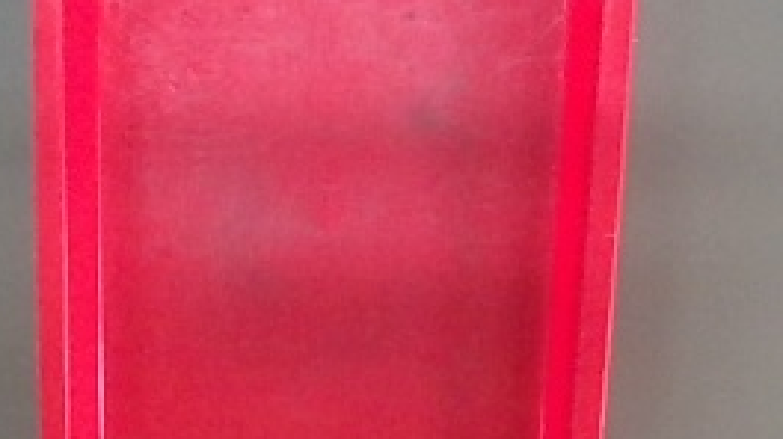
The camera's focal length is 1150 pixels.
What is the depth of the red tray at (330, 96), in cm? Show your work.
True span ≈ 26.1 cm
Edge pixels: (41, 219), (616, 235)
Span in pixels = √((616 − 41)² + (235 − 219)²) = 575 px
Depth = focal length × true span / span in pixels = 1150 × 26.1 / 575 = 52.2 cm
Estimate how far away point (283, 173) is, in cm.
54.3
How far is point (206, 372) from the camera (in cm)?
56.0
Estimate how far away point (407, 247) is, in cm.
55.0
